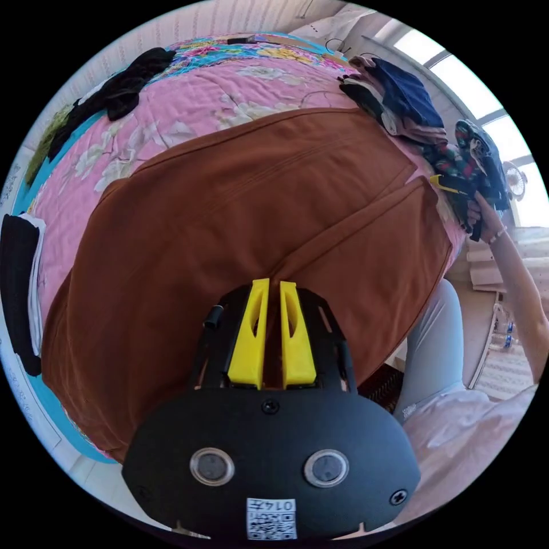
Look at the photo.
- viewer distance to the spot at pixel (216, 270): 15cm
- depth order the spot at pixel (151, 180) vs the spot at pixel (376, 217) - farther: the spot at pixel (376, 217)
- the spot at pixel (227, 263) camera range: 16cm
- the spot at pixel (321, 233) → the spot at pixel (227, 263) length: 11cm
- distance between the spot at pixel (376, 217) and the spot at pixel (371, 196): 3cm
